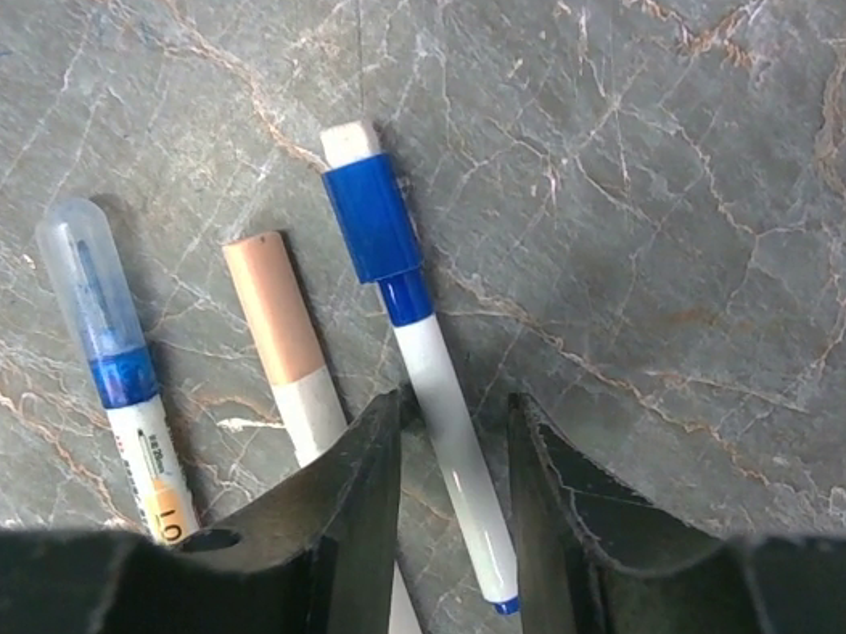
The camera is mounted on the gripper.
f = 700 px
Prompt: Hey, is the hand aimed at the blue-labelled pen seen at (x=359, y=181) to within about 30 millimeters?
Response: No.

